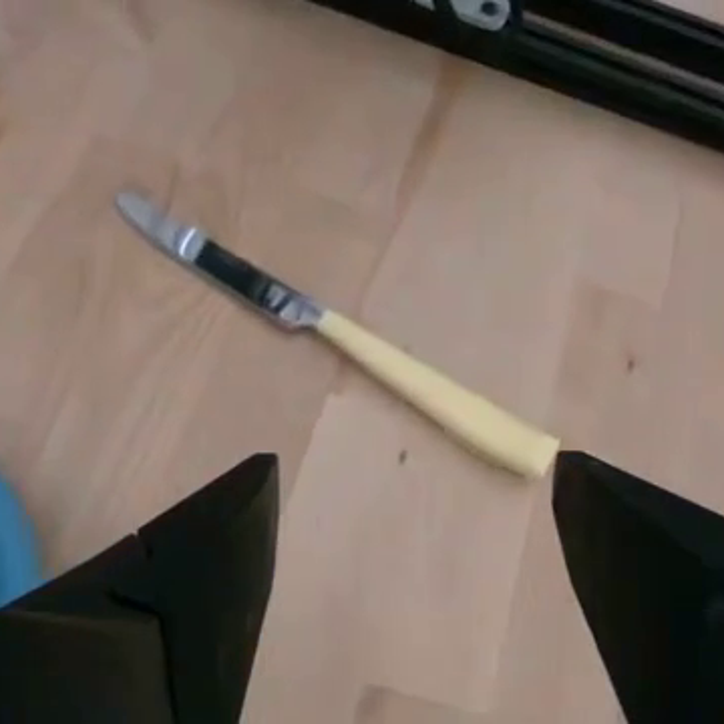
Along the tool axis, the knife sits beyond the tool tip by 14.3 cm.
